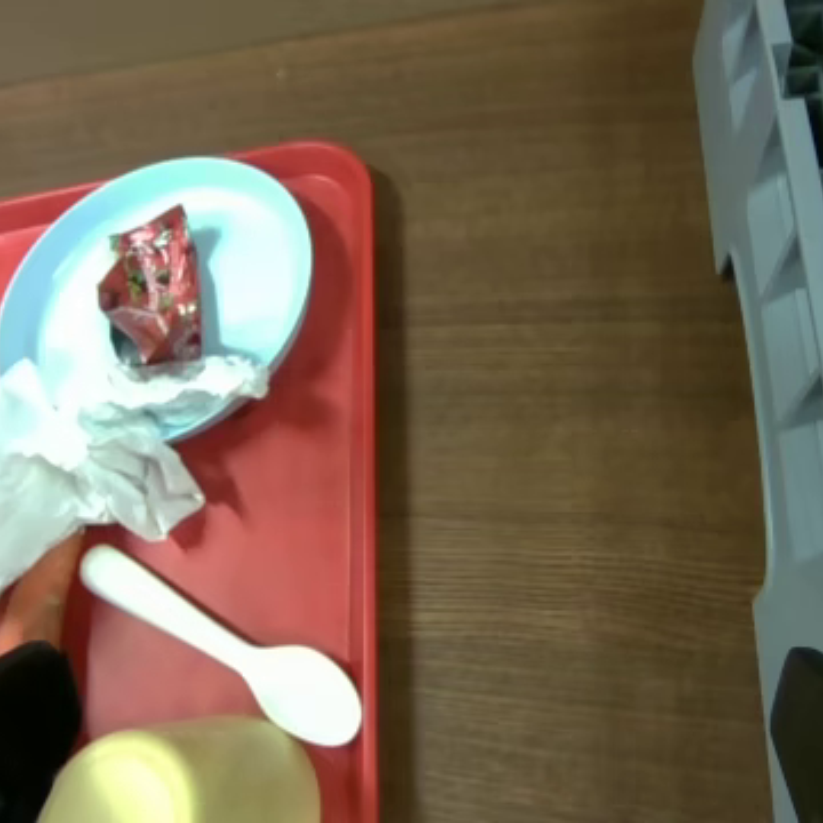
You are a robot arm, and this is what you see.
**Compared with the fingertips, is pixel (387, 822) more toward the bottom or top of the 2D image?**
Pixel (387, 822) is nearer the bottom of the 2D image than the fingertips.

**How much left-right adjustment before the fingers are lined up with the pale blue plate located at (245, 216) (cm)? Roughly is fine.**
Roughly 10 centimetres left for the pale blue plate located at (245, 216).

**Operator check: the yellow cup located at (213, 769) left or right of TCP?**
Confirmed: left.

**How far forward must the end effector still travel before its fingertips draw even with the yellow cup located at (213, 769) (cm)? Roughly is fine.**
About 9 centimetres.

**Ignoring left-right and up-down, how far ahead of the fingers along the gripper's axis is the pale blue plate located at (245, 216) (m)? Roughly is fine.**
Approximately 0.35 metres.

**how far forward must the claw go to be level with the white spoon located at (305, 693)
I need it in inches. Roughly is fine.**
The white spoon located at (305, 693) is 6 inches ahead.

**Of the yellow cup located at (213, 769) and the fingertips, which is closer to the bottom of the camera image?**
The yellow cup located at (213, 769) is closer to the bottom edge than the fingertips.

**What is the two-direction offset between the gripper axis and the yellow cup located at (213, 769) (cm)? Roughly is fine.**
The in-plane displacement from the gripper axis to the yellow cup located at (213, 769) amounts to 7 centimetres left and 13 centimetres down.

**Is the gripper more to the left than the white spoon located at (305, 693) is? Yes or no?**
No.

